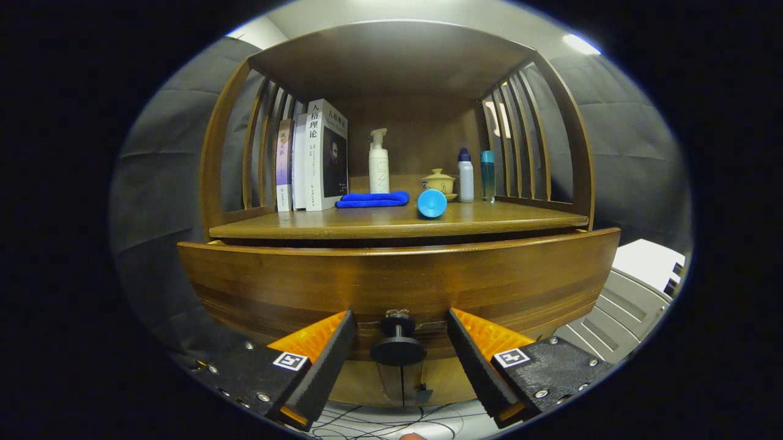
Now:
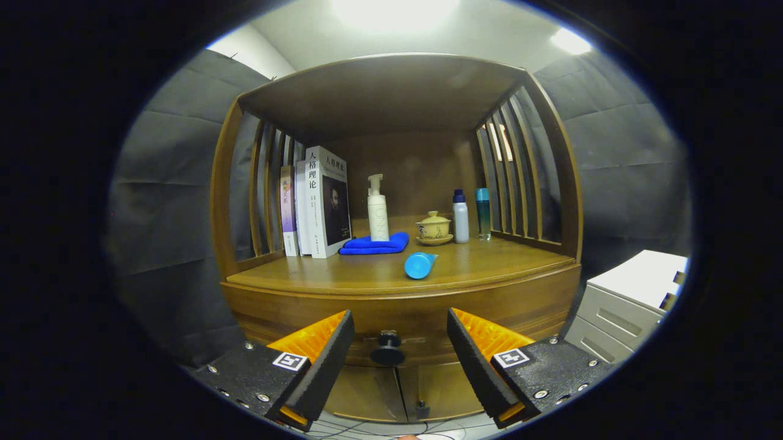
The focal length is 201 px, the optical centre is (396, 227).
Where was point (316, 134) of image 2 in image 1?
[318, 95]
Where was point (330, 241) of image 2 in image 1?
[327, 193]
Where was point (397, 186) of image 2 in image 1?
[398, 147]
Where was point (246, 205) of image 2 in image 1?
[239, 172]
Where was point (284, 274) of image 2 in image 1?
[274, 222]
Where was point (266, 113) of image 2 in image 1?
[271, 71]
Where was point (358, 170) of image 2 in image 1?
[359, 131]
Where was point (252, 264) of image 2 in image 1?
[239, 217]
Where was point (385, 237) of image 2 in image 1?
[386, 191]
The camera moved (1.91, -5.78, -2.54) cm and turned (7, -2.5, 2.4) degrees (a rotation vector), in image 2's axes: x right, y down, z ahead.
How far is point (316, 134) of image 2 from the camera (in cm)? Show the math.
Same point in image 1: (318, 95)
Lens distortion: too large to triangulate
Estimated depth ≈ 49.7 cm
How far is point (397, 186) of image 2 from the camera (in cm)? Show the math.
Same point in image 1: (398, 147)
Lens distortion: too large to triangulate
Estimated depth ≈ 57.0 cm
